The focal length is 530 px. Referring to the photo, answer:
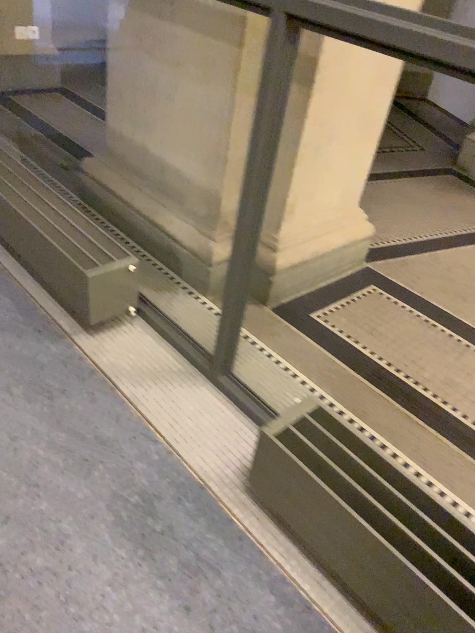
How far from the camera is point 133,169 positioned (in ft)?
8.03

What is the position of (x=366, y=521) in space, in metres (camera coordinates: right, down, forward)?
(0.28, 0.44, 1.15)

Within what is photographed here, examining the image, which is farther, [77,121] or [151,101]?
[77,121]

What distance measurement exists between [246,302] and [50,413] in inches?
26.6

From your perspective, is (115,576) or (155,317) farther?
(155,317)

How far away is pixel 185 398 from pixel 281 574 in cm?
63

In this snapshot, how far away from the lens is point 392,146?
4196 millimetres

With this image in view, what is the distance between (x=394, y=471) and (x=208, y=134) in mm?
1430

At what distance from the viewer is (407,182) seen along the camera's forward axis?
3668 mm

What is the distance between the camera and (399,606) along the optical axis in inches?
44.7

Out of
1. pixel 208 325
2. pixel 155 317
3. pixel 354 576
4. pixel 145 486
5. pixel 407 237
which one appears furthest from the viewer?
pixel 407 237

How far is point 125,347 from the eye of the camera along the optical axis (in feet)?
6.21

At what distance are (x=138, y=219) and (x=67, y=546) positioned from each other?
156cm

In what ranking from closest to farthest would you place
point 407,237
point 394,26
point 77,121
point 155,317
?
point 394,26 → point 155,317 → point 407,237 → point 77,121

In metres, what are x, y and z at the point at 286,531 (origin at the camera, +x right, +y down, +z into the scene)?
(0.13, 0.56, 1.40)

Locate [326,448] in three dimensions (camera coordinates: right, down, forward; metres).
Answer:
(0.21, 0.32, 1.28)

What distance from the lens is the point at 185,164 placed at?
222 cm

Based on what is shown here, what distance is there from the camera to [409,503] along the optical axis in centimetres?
119

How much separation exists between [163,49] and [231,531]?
1.75 m

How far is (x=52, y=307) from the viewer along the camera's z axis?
6.54 feet

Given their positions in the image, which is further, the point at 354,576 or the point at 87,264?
the point at 87,264

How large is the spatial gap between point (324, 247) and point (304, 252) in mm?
124

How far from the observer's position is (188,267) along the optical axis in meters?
2.30
